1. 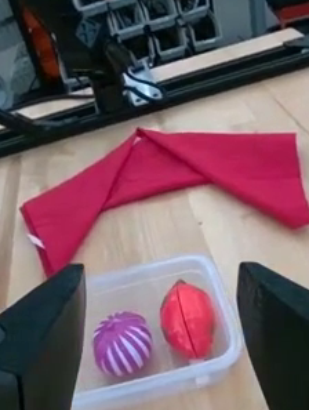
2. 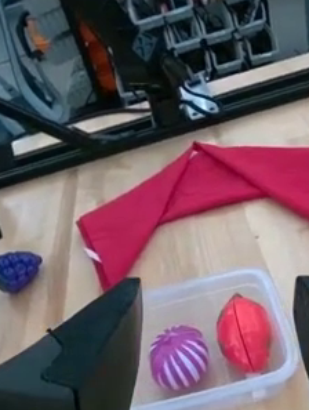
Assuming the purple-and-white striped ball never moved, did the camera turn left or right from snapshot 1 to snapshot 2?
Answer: left
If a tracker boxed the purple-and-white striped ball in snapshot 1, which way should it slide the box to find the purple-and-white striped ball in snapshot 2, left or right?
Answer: right
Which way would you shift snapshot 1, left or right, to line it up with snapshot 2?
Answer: right
